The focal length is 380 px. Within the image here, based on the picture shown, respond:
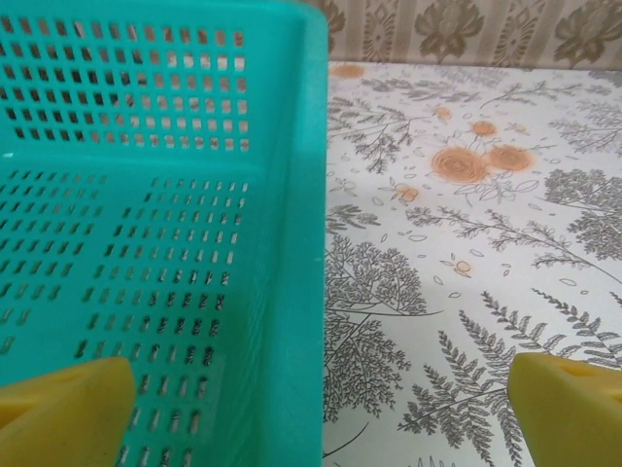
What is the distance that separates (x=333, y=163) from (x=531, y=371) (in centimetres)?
21.9

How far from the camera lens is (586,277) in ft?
0.714

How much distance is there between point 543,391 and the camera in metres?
0.080

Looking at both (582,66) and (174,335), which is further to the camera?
(582,66)

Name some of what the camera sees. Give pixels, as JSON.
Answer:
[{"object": "teal basket", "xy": [292, 195]}]

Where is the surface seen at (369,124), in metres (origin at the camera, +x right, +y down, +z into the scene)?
(0.046, -0.092, 0.316)

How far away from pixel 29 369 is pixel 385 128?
0.918 ft

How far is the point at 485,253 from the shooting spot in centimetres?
22.9

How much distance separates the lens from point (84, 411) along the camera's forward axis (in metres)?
0.075

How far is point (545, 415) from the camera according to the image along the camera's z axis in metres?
0.080

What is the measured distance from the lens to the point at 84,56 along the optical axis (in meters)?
0.233

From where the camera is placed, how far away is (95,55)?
230 mm

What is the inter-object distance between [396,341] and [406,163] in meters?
0.141

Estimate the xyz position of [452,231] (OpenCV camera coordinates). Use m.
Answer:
(0.088, -0.002, 0.241)

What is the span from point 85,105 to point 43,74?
0.030m

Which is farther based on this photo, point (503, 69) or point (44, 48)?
point (503, 69)

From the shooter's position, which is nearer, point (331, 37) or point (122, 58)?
point (122, 58)

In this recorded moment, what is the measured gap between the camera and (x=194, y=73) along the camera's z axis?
0.772ft
